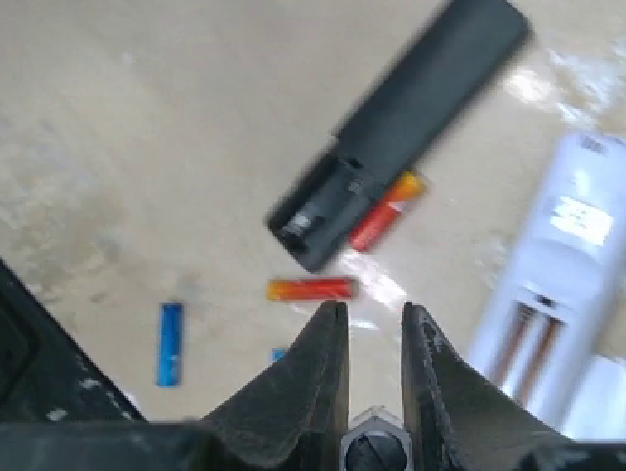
| closer to viewer pixel [206, 14] vs the white remote at [562, 271] | the white remote at [562, 271] |
| less depth (the white cover plate at [606, 395] vs pixel [110, 60]) | the white cover plate at [606, 395] |
| the black remote at [404, 121] distance from viewpoint | 29 cm |
| pixel [438, 105] or pixel [404, 445] in front | pixel [404, 445] |
